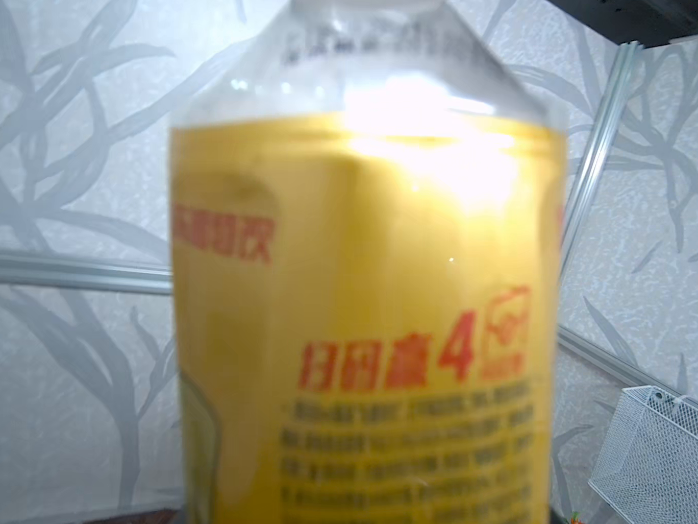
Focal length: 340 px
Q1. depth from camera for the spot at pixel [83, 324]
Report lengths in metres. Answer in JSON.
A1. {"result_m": 0.519}

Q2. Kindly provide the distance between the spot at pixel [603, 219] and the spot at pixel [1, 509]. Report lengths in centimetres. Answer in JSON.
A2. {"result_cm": 115.6}

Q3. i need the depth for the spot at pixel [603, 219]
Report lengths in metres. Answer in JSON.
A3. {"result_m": 0.702}

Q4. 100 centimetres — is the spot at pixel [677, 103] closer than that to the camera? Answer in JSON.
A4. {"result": true}

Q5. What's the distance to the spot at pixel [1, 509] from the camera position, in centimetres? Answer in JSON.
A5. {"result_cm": 55.5}

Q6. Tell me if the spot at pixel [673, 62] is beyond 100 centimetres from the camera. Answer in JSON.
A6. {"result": false}

